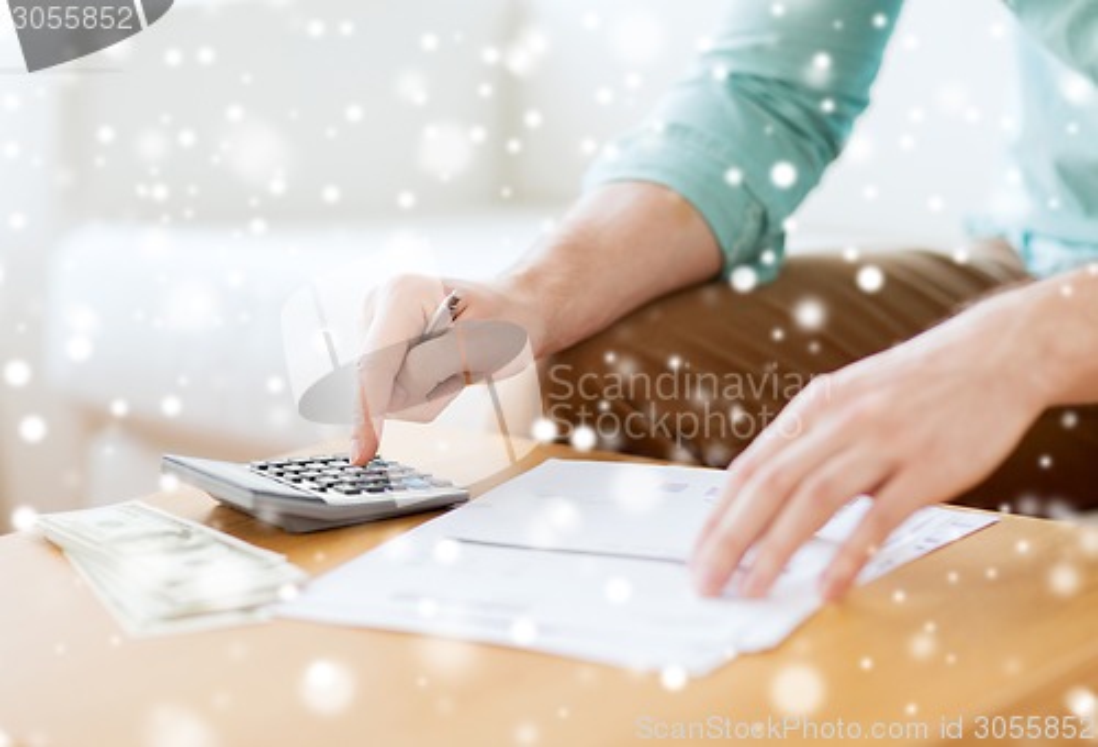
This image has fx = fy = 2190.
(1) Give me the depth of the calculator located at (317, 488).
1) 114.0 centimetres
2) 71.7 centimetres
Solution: 1
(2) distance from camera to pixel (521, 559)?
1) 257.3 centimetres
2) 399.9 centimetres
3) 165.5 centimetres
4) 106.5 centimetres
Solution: 4
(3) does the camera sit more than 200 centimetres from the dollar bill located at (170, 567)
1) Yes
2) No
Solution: 2
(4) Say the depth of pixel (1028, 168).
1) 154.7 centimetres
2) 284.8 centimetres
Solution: 1
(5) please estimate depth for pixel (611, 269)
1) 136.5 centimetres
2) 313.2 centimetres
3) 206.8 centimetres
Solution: 1
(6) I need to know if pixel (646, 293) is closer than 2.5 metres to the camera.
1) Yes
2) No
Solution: 1
